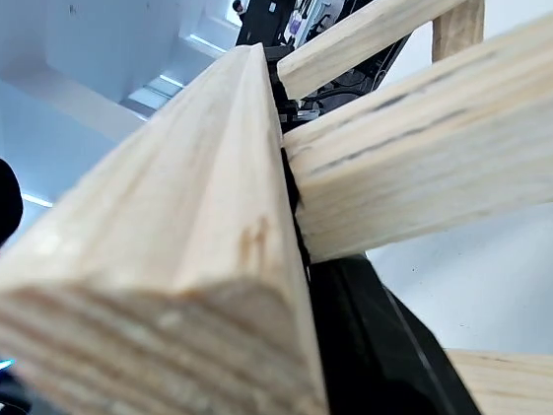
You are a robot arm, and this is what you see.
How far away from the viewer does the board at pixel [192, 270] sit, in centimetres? About 5.2 cm.
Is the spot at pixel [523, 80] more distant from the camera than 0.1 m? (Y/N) N
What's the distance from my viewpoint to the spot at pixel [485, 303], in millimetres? Roughly 282 mm from the viewpoint.
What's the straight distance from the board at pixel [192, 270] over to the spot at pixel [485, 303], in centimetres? Approximately 31.8 cm.
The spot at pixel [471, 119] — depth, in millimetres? The depth is 65 mm.
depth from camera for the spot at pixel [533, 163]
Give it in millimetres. Approximately 66 mm.
